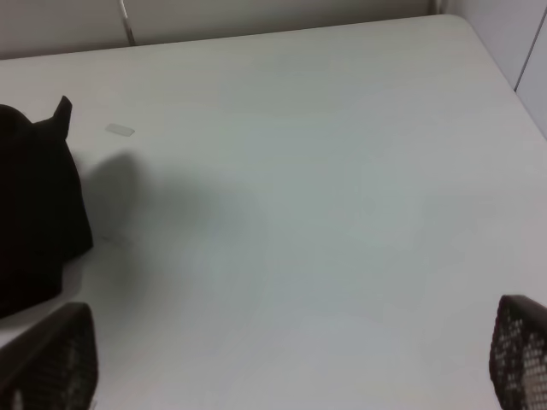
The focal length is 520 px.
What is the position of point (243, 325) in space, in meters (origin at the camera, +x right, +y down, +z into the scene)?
(-0.025, 0.094, 0.411)

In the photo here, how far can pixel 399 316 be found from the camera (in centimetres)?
41.2

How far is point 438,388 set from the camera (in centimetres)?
37.4

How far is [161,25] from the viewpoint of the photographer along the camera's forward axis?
68.0cm

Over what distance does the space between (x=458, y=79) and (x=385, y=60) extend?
0.09 meters

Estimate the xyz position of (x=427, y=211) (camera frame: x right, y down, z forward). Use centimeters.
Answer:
(14.0, 0.5, 48.1)

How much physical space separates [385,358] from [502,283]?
12.1 cm

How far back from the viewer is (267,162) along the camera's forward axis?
0.53 metres

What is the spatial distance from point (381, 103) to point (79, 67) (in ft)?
1.21

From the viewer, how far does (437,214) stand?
477mm

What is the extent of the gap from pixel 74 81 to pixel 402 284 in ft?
1.46

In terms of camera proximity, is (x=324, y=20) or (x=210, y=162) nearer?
(x=210, y=162)

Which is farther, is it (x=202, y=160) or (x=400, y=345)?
(x=202, y=160)

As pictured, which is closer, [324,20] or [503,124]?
[503,124]

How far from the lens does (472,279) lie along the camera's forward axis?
432 millimetres

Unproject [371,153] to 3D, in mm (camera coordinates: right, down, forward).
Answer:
(98, -53, 532)

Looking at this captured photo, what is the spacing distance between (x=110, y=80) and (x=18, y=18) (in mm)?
148

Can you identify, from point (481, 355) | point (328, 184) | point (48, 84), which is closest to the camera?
point (481, 355)

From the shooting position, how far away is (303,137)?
1.805ft

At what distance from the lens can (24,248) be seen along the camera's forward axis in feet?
1.36

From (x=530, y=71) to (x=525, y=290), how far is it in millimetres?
258

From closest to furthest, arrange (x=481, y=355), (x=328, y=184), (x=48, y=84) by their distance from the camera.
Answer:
(x=481, y=355) < (x=328, y=184) < (x=48, y=84)

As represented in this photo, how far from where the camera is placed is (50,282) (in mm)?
429
